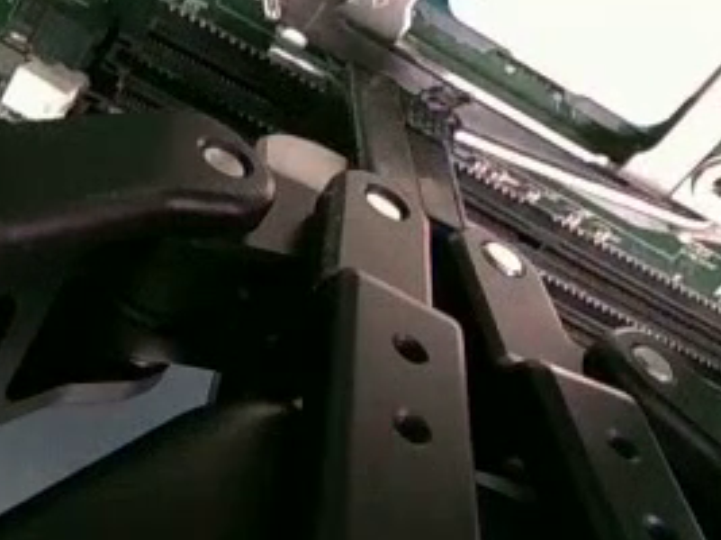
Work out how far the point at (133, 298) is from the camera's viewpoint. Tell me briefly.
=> 105 mm, roughly.
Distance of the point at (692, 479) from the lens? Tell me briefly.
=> 109 mm from the camera.
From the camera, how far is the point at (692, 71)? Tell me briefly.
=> Somewhere near 150 mm.
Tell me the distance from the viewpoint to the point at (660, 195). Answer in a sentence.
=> I'd estimate 167 mm.
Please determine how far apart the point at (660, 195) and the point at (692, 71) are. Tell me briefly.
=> Approximately 24 mm.
